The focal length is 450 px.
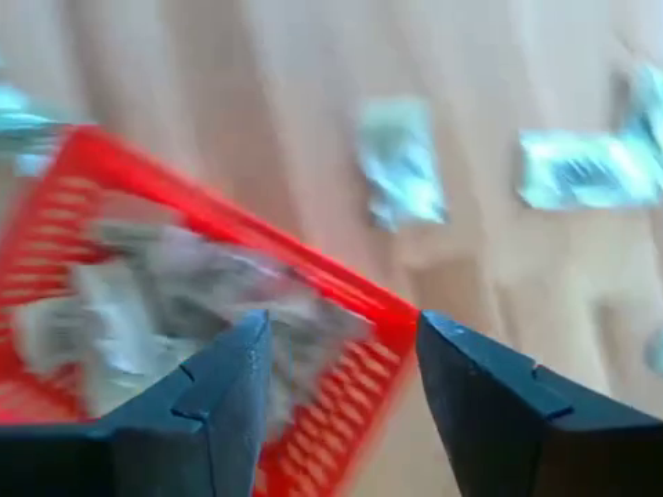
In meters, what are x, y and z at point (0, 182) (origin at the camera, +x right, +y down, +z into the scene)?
(-0.154, -0.031, 0.200)

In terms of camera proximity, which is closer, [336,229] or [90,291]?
[90,291]

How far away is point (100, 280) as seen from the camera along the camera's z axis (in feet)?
0.59

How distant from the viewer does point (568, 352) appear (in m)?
0.24

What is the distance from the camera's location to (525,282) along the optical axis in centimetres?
23.5

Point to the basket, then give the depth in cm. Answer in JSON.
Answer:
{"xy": [155, 347], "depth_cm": 18.5}

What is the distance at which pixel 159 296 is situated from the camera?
0.19m

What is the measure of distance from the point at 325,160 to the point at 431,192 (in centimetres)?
5.5

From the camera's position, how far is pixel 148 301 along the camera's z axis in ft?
0.61

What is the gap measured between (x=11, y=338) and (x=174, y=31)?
0.515 ft

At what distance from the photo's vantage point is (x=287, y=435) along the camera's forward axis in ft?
0.69

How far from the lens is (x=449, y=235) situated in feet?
0.75

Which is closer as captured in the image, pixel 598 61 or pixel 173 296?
pixel 173 296

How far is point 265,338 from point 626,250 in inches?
8.90

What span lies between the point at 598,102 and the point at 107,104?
24.8cm

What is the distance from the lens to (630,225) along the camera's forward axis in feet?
0.80

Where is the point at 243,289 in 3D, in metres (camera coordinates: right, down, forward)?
(-0.038, 0.018, 0.195)

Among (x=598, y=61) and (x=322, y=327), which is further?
(x=598, y=61)
